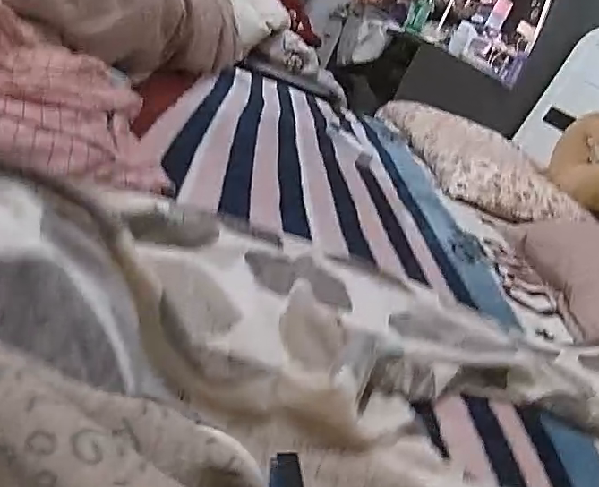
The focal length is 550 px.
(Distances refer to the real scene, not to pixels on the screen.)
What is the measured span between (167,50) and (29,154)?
583 millimetres

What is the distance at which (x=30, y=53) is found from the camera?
0.454 meters

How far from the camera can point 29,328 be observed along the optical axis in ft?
0.475

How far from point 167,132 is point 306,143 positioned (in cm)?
29.7

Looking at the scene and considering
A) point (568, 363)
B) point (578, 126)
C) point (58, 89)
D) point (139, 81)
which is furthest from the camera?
point (578, 126)

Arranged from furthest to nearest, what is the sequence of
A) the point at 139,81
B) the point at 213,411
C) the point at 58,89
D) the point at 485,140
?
the point at 485,140 → the point at 139,81 → the point at 58,89 → the point at 213,411

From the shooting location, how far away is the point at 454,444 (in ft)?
1.101

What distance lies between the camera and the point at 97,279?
0.192 m

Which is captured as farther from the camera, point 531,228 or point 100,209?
point 531,228

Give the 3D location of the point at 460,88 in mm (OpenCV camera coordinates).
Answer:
(491, -481, 1581)

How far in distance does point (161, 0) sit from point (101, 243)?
681 millimetres

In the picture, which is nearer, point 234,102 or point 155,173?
point 155,173

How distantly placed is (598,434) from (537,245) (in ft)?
1.451

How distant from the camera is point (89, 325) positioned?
16.3 centimetres

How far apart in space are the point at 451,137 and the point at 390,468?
1.134m

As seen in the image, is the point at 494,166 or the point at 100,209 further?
the point at 494,166

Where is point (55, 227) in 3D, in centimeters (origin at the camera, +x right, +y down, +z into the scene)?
(-9.2, -0.8, 19.3)

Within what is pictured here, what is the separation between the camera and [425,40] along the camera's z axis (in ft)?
5.051

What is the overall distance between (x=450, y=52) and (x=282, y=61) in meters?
0.722

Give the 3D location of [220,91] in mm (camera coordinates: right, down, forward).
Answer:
(-145, -294, 1020)

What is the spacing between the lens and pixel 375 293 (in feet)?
1.602

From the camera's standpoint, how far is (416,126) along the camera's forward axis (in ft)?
4.395

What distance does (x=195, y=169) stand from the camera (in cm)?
59.5
